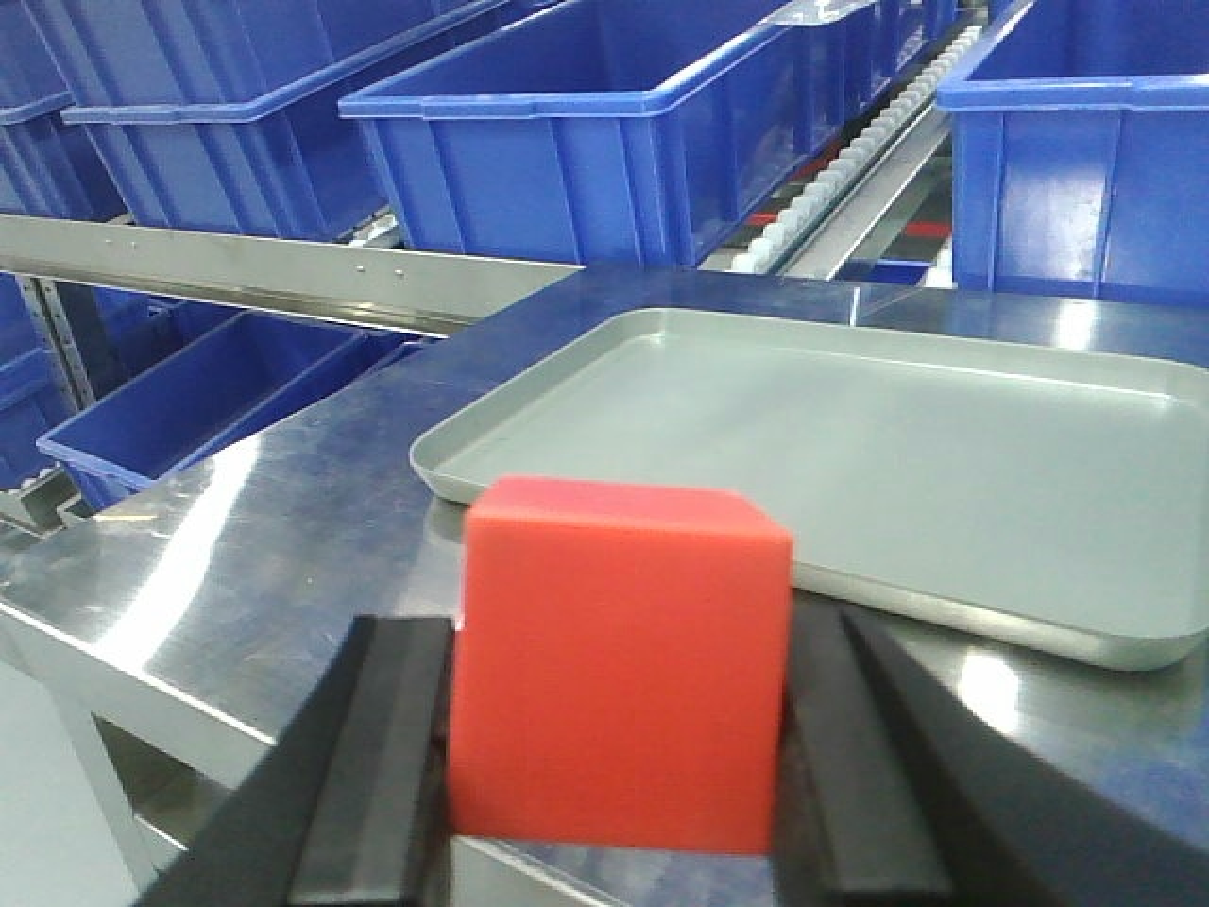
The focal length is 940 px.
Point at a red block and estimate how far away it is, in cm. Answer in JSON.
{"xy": [624, 641], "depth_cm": 9.8}
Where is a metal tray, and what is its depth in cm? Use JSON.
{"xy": [1009, 492], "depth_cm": 39.0}
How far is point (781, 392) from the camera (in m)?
0.49
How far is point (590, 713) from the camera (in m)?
0.10
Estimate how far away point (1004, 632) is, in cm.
31.4
